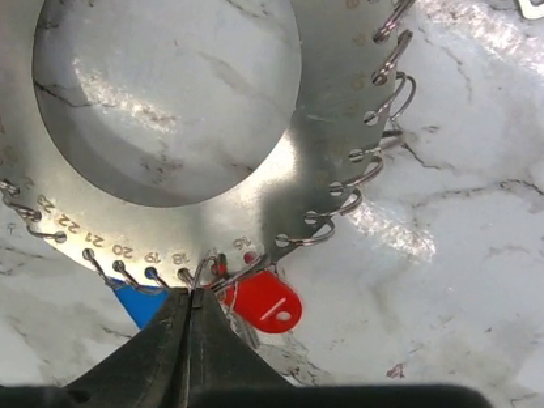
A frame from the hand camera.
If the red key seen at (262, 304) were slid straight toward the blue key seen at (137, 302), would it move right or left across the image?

Left.

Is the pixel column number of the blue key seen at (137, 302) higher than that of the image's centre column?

No.

